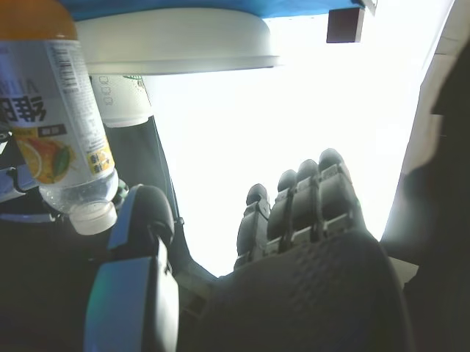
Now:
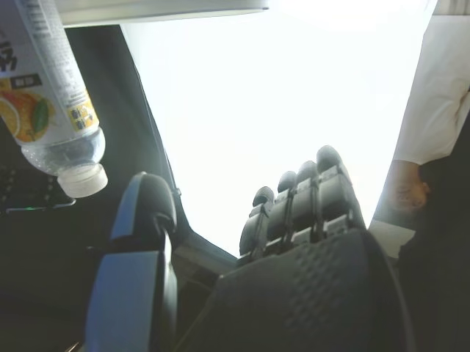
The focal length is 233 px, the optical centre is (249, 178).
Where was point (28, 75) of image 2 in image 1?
[54, 125]
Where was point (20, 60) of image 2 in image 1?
[49, 112]
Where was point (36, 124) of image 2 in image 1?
[57, 168]
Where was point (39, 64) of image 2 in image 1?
[65, 116]
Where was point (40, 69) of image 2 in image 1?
[66, 120]
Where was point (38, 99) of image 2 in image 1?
[61, 146]
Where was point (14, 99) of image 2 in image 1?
[39, 146]
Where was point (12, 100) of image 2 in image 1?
[38, 146]
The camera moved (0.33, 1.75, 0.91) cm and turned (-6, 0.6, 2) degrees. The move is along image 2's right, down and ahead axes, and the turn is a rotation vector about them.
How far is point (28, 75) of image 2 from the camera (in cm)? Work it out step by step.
Same point in image 1: (54, 125)
Lens distortion: too large to triangulate
Depth by eye ≈ 13.6 cm
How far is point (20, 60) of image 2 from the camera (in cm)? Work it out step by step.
Same point in image 1: (49, 112)
Lens distortion: too large to triangulate
Depth by eye ≈ 13.2 cm
